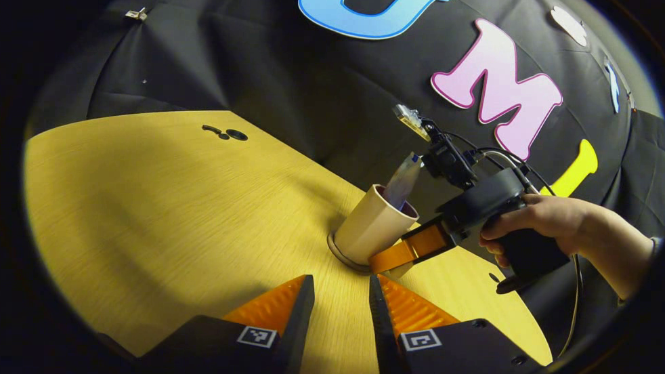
[INFO] the cup at pixel column 373, row 225–the surface at column 284, row 320 distance (millimeters): 178
[INFO] foreground pick, the surface at column 393, row 117 vs the coaster at pixel column 342, row 257: coaster at pixel column 342, row 257
[INFO] depth diff the surface at column 397, row 263 - the surface at column 179, row 282 (millimeters): 95
[INFO] camera range to the bench at pixel column 171, row 204 (millimeters): 187
[INFO] how much farther the cup at pixel column 373, row 225 is than the surface at column 284, row 320 (millimeters): 161
